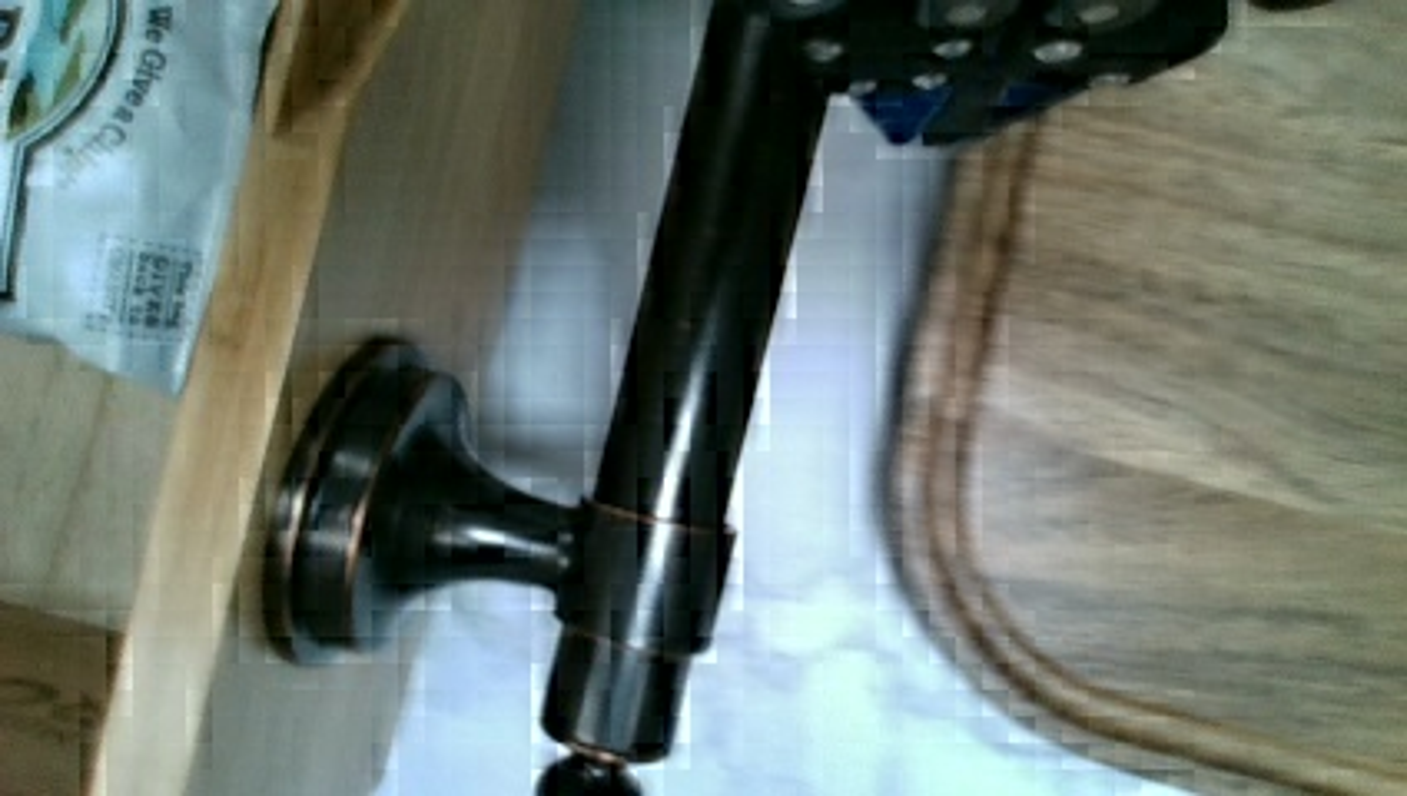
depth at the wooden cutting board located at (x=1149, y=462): 22 centimeters
